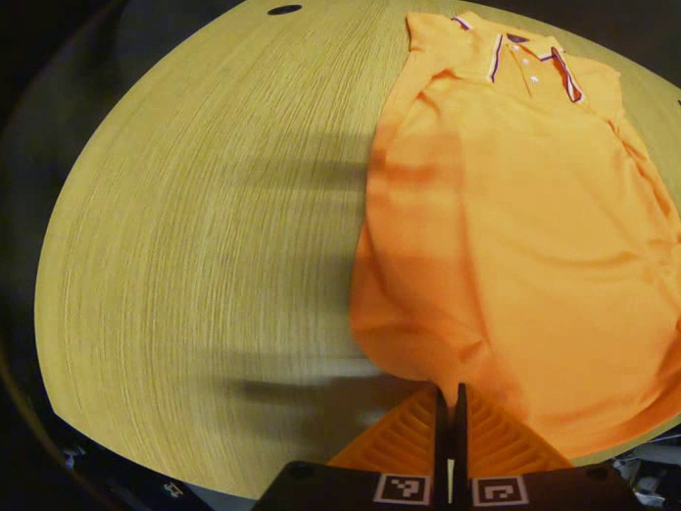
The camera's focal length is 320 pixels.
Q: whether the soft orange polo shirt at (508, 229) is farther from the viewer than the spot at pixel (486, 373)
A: Yes.
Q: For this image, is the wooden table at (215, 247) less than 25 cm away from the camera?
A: Yes.
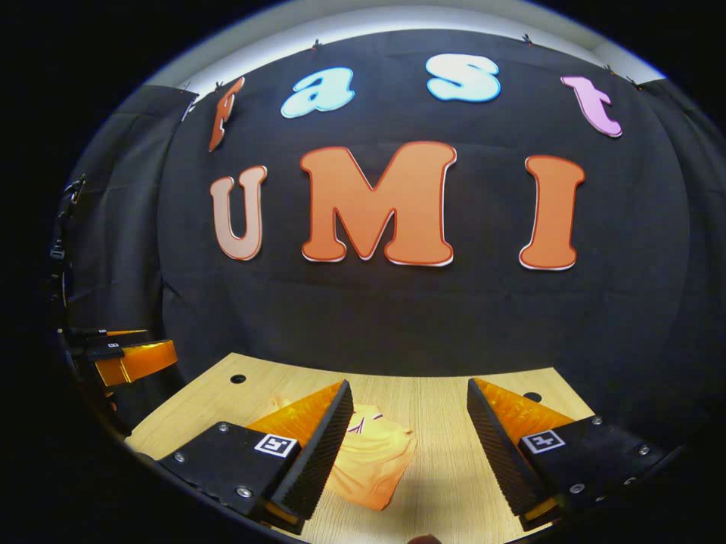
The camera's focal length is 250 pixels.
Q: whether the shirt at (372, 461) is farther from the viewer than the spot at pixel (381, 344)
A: No.
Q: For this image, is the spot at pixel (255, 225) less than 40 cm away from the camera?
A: No.
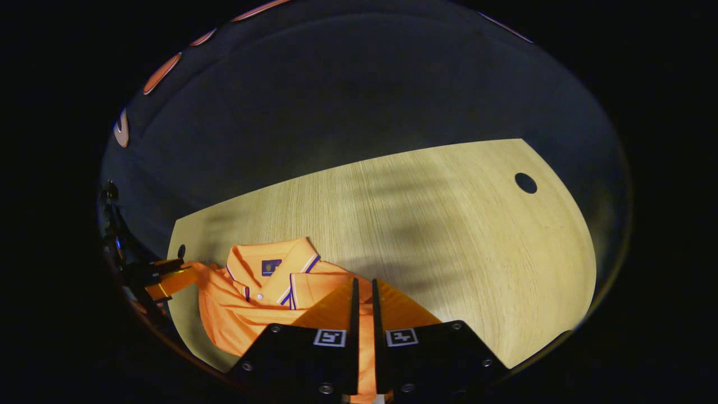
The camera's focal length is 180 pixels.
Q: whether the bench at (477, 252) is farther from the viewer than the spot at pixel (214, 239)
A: No.
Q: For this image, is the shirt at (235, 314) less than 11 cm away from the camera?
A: No.
